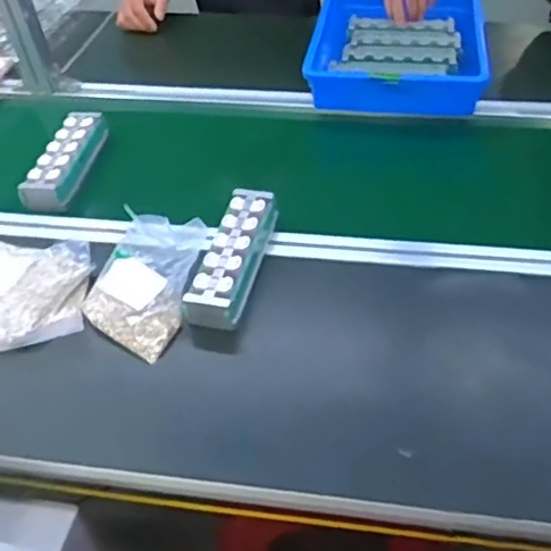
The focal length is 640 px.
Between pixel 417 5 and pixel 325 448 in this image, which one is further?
pixel 417 5

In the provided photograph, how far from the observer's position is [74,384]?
2.866 feet

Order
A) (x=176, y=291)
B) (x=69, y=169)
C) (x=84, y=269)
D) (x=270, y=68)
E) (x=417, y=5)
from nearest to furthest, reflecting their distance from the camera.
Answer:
(x=176, y=291), (x=84, y=269), (x=69, y=169), (x=417, y=5), (x=270, y=68)

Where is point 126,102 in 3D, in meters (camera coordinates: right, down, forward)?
(-0.275, -0.323, 1.183)

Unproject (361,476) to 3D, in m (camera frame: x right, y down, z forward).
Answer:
(0.113, 0.255, 0.843)

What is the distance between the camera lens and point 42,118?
119.1 centimetres

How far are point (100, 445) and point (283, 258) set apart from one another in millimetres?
345

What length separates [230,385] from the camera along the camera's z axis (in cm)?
87.1

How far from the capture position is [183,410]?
2.884 ft

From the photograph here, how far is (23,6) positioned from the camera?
1055 mm

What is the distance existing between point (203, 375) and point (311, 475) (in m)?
0.19

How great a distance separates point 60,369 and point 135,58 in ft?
2.54

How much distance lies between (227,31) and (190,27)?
0.08 meters

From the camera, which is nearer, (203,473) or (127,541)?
(203,473)

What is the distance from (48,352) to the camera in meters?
0.86

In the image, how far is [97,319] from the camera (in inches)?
29.97

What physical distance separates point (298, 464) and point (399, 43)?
73.6 cm

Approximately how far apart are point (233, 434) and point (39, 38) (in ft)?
2.44

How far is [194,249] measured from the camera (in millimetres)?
792

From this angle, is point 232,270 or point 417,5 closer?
point 232,270

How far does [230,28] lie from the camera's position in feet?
4.45

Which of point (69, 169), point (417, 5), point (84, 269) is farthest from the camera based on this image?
point (417, 5)

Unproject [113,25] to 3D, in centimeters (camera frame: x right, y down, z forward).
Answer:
(-34.2, -53.0, 133.1)
